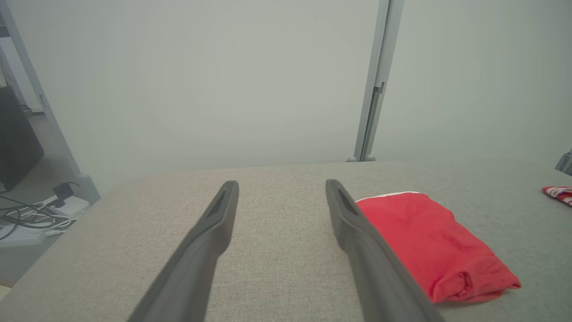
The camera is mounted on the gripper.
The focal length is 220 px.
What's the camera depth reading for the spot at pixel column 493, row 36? roughly 0.638 m
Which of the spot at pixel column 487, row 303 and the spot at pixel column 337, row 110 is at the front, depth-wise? the spot at pixel column 487, row 303
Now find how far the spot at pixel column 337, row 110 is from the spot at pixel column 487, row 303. roughly 0.585 m
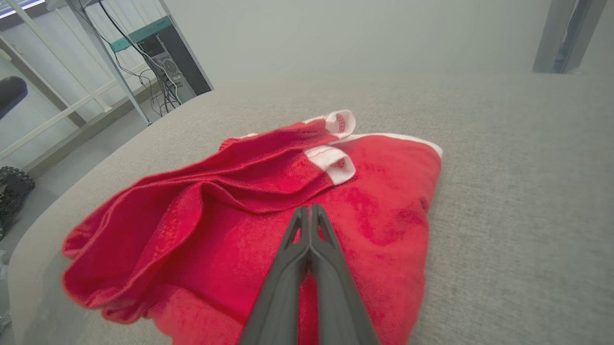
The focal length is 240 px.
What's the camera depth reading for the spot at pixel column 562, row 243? roughly 0.125 m
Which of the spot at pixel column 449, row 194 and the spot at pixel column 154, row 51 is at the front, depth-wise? the spot at pixel column 449, row 194
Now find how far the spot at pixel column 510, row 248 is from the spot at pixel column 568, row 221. roughly 0.042 m
